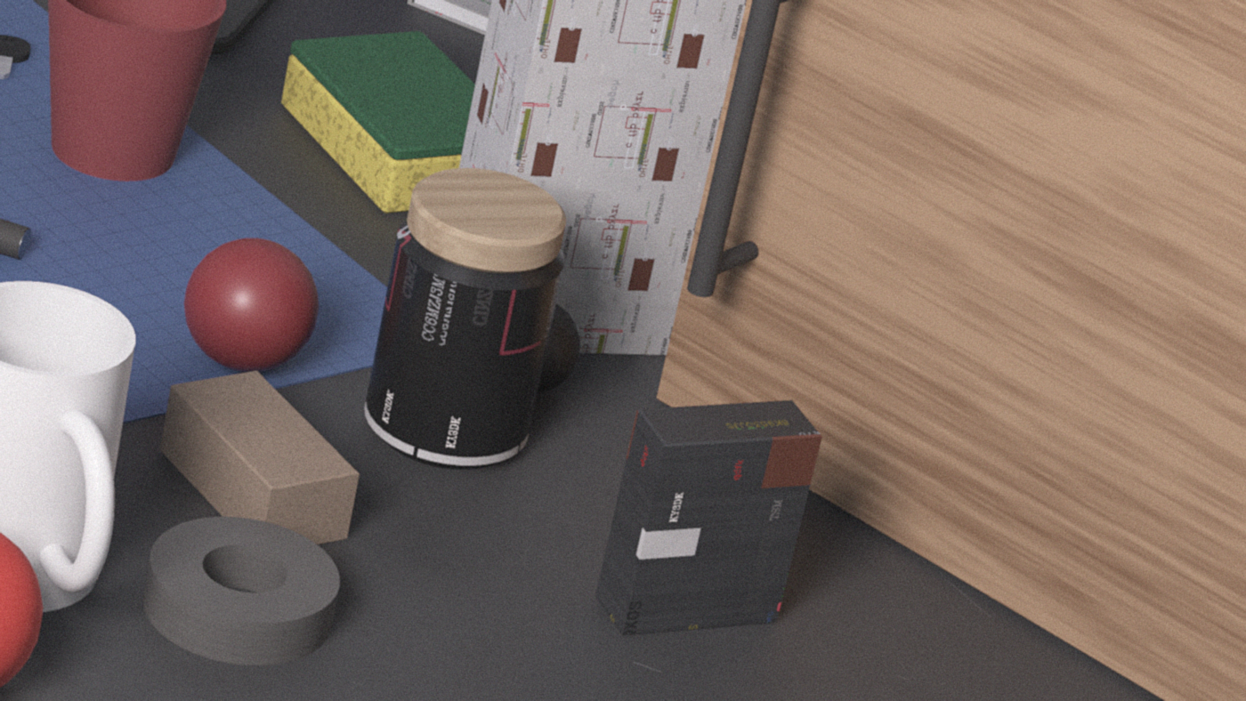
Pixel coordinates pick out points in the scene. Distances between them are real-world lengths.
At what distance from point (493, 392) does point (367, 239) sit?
19.6cm

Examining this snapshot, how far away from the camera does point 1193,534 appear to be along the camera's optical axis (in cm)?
169.6

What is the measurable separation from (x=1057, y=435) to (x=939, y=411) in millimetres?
56

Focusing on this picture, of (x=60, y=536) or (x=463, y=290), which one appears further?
(x=463, y=290)

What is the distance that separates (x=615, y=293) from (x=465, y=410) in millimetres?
134

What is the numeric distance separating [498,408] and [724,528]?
12.4 centimetres

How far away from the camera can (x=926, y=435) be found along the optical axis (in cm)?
176.8

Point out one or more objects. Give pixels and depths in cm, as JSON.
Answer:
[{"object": "jar", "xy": [466, 318], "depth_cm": 174.0}, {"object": "ball", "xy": [251, 304], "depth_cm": 178.0}]

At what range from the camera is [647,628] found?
66.94 inches

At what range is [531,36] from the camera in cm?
180.0

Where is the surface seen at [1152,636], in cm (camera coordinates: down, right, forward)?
(11.1, 20.5, 172.2)

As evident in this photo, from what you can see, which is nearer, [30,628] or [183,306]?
[30,628]

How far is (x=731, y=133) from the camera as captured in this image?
174.4 cm

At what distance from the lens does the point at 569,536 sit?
5.751 feet

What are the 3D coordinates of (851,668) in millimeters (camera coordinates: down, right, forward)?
(122, 88, 1709)

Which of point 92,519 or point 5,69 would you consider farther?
point 5,69

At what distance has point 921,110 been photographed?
172.6cm

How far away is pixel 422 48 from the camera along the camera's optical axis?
2034mm
